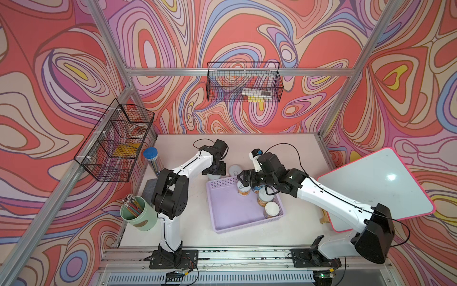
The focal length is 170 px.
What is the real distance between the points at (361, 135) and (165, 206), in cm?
96.5
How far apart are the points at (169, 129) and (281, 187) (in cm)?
93.6
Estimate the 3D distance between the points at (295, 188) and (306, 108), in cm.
75.1
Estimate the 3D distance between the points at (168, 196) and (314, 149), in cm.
99.0
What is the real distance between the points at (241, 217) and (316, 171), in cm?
52.9
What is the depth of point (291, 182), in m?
0.543
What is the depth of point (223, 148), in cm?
79.7
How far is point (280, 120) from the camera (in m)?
1.186
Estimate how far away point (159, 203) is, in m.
0.524
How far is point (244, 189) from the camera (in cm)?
90.3
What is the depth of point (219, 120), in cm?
118.7
